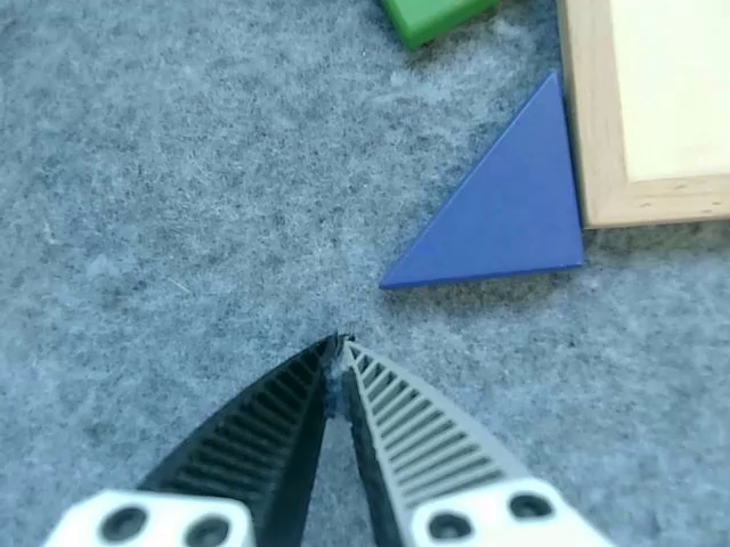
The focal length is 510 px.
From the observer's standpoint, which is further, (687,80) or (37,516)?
(37,516)

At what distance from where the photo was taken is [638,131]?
122mm

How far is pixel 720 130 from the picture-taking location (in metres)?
0.119

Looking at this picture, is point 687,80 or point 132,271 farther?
point 132,271

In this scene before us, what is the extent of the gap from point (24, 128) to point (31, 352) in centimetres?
6.4

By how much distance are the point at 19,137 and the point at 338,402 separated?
11.9 cm

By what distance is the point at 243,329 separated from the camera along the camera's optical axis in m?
0.136

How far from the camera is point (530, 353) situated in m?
0.125

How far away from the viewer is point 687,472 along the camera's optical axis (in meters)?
0.118

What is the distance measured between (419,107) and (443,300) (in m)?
0.050

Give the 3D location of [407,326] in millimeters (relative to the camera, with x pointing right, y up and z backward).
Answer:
(11, -13, -130)

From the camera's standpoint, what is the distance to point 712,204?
11.3cm

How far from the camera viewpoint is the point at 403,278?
0.122m

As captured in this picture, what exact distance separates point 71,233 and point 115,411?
0.051 meters

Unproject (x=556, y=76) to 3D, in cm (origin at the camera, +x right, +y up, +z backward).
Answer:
(4.4, 4.6, -12.0)

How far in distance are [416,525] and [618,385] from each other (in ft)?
0.240

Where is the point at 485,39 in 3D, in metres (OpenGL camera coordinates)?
(0.030, 0.059, -0.130)

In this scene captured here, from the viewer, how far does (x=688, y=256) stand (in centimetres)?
12.1

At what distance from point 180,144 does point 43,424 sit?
0.086 metres

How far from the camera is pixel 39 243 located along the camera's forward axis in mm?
146
